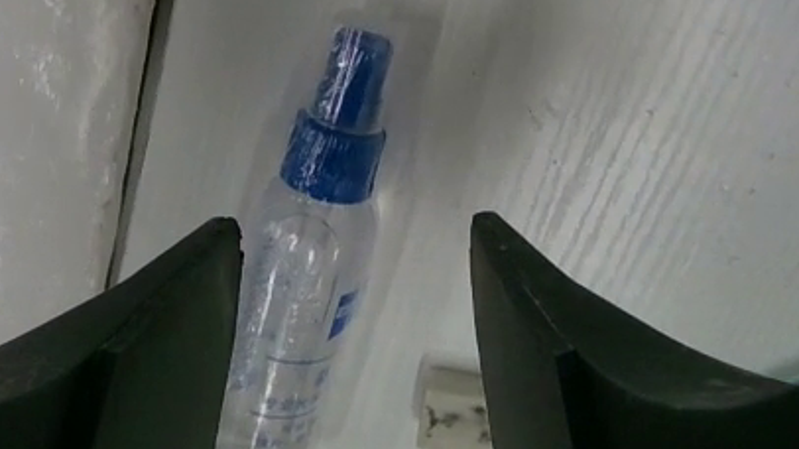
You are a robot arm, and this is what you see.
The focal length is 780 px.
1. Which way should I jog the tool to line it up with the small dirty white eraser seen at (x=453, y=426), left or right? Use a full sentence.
Compared with the jaws, the small dirty white eraser seen at (x=453, y=426) is off to the right.
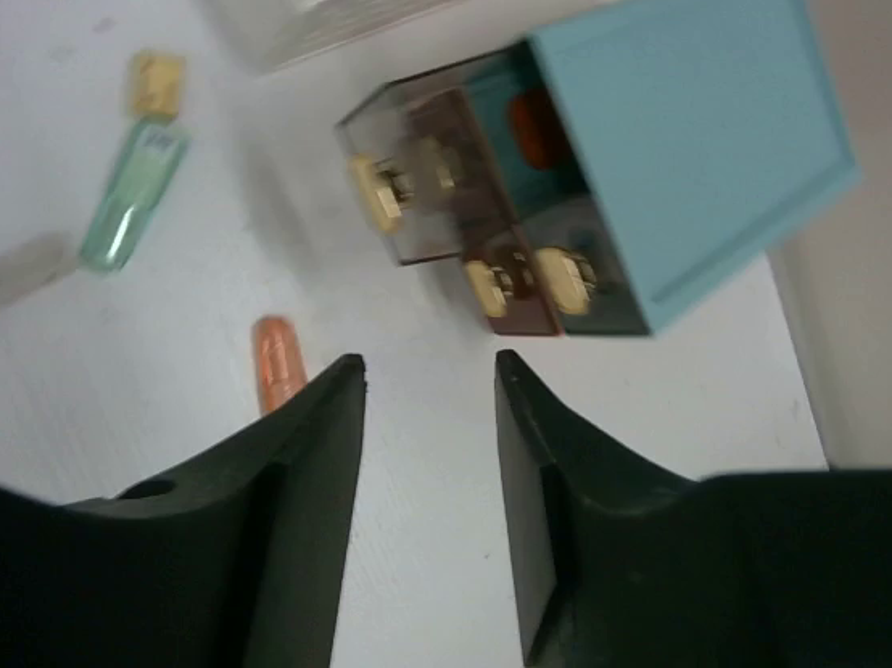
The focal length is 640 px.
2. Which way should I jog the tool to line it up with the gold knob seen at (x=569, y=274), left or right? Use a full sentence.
Compared with the jaws, the gold knob seen at (x=569, y=274) is off to the right.
